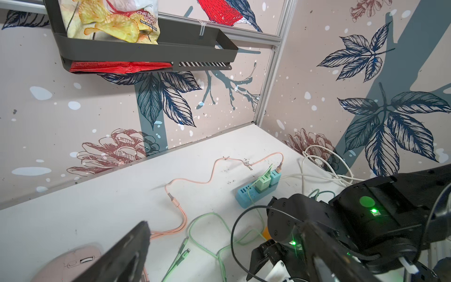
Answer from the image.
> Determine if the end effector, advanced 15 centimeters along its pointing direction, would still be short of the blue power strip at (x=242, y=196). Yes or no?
Yes.
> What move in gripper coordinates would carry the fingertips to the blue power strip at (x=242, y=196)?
5.3 centimeters to the right, 27.8 centimeters down and 29.2 centimeters forward.
